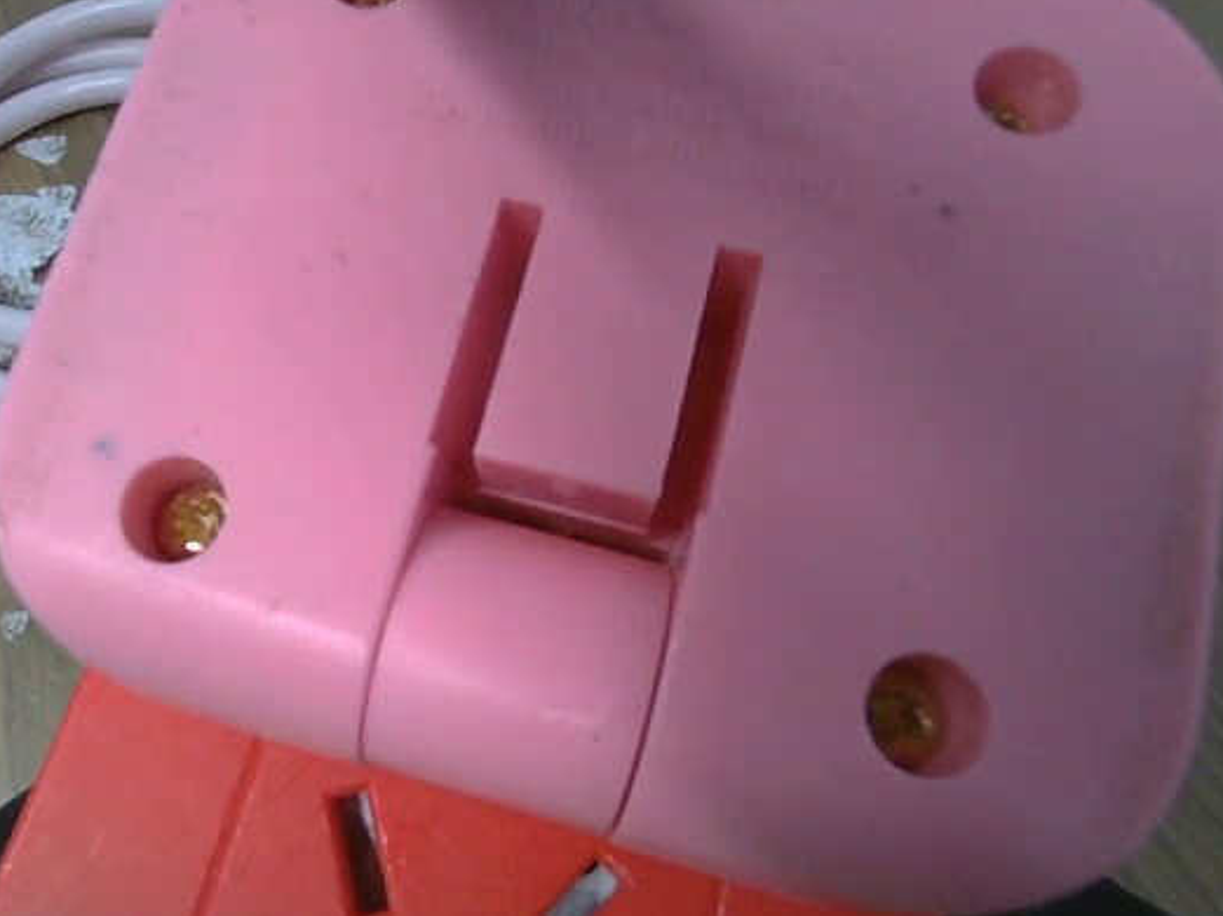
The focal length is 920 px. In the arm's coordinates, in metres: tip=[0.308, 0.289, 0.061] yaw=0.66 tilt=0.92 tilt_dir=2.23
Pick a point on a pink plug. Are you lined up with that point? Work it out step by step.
Pink plug: pixel (625, 367)
Where the gripper would land if it went straight down: (489, 779)
Gap right in the picture ≈ 0.008 m
Gap up in the picture ≈ 0.013 m
Picture right, in the arm's axes = (cos(yaw), sin(yaw)) = (cos(0.66), sin(0.66)) = (0.790, 0.613)
Picture up, in the arm's axes = (-sin(yaw), cos(yaw)) = (-0.613, 0.790)
Move = gap right * picture right + gap up * picture up = 0.008 * (0.790, 0.613) + 0.013 * (-0.613, 0.790) = (-0.002, 0.015) m
Goal = tip + move = (0.308, 0.289) + (-0.002, 0.015) = (0.306, 0.304) m
Distance to move = sqrt((-0.002)^2 + 0.015^2) = 0.015 m
Lined up (within 0.02 m)? 0.015 < 0.02, so yes
